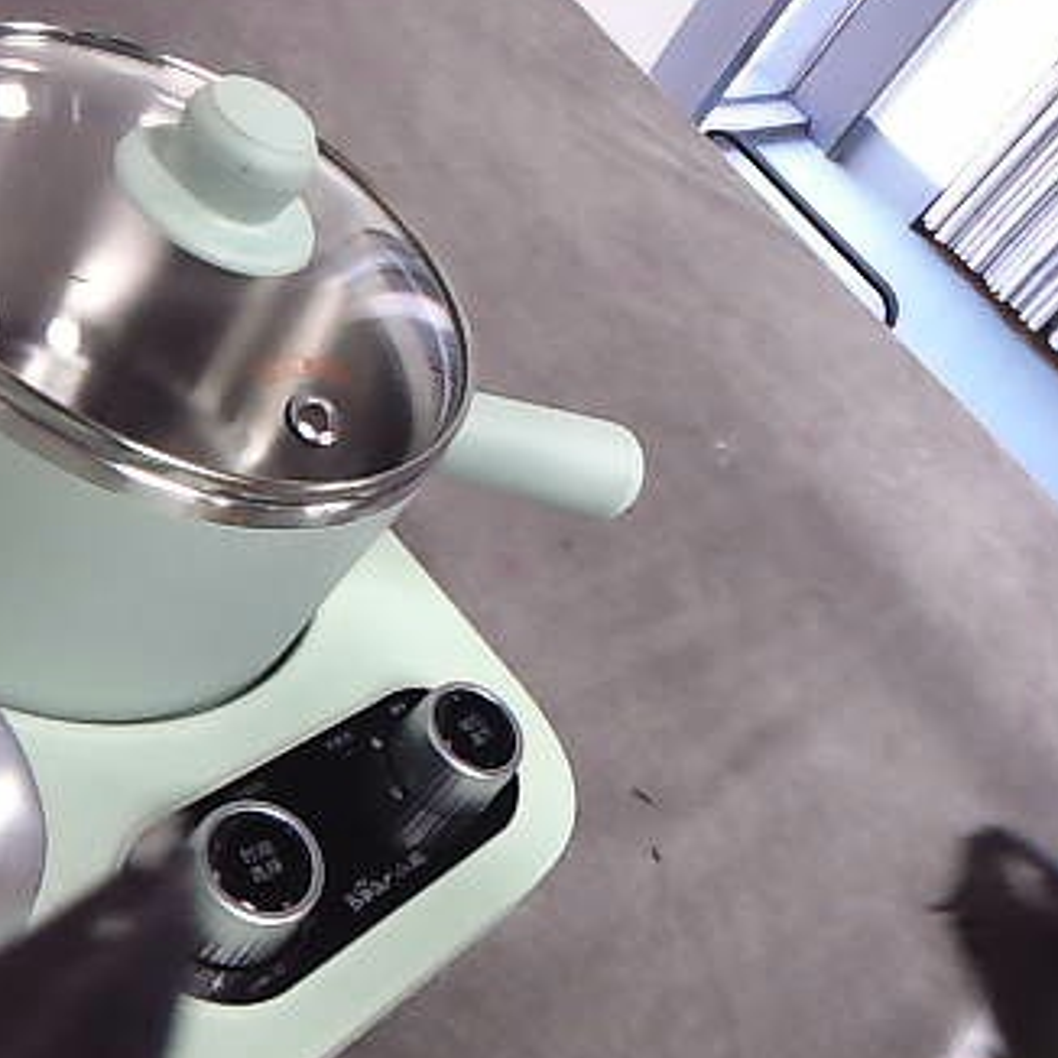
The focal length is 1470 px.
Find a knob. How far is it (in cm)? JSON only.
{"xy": [258, 864], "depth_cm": 34.8}
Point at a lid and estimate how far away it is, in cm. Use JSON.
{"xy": [108, 235], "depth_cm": 34.3}
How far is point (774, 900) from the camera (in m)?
0.551
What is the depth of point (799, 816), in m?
0.593
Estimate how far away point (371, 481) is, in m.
0.344
